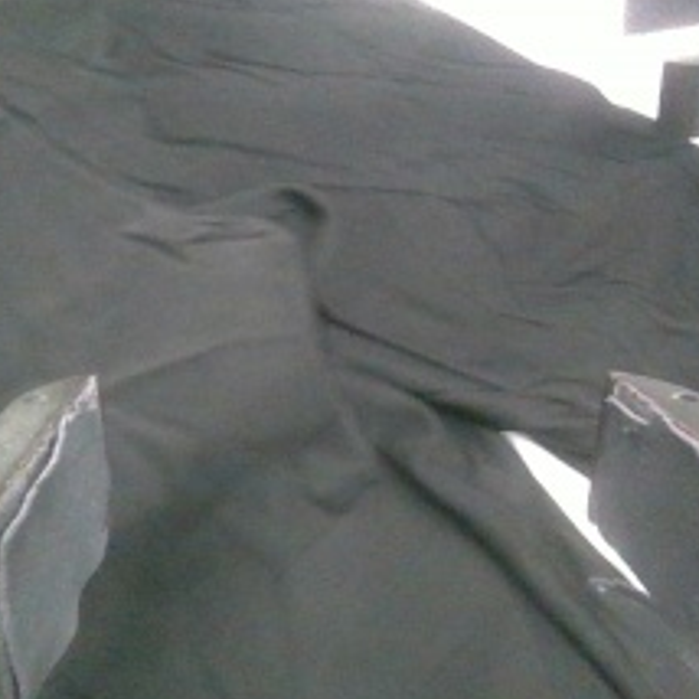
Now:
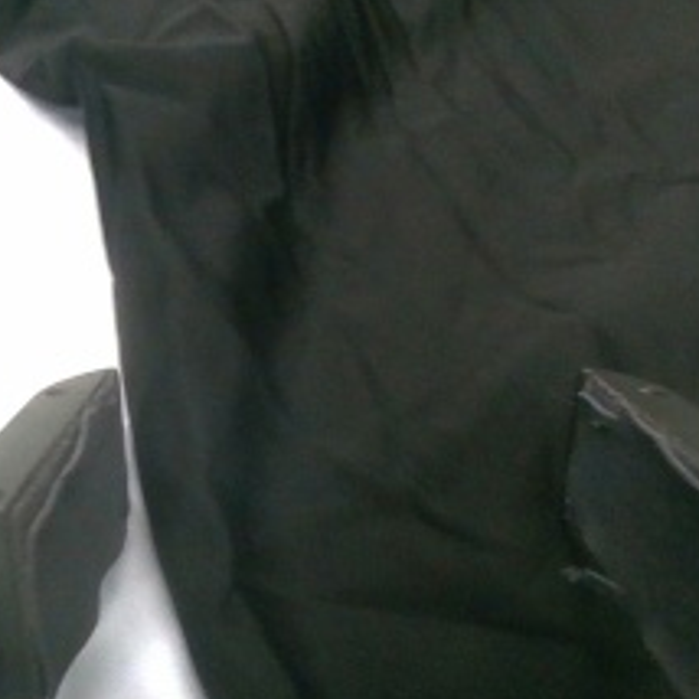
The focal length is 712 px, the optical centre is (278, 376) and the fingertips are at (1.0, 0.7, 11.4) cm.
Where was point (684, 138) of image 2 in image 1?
[112, 350]
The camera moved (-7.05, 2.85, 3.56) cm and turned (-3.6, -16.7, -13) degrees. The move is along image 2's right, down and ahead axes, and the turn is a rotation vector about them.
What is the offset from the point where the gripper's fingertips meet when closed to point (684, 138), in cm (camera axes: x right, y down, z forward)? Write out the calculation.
Match in image 1: (112, 350)
Lens distortion: small
Without the rotation = (112, 350) rotated by (3.6, 16.7, 13) degrees = (335, 293)
Parallax in x = 335 - 684 = -349 px
Pixels from centre = 335 - 278 = 57 px
Depth = (focal length · move right - pixels from centre · move ahead) / parallax = (712 · (-7.05) - 57 · 3.56) / (-349) = (-5019.6 - 202.92) / (-349) = -5222.52 / (-349) = 15.0 cm
Right of the camera ≈ 8.7 cm
Down from the camera ≈ -5.1 cm
Offset = (right, down, depth) - fingertips = (8.7, -5.1, 15.0) - (1.0, 0.7, 11.4) = (7.7, -5.8, 3.6) cm
Would the fingertips close on that exact spot? no
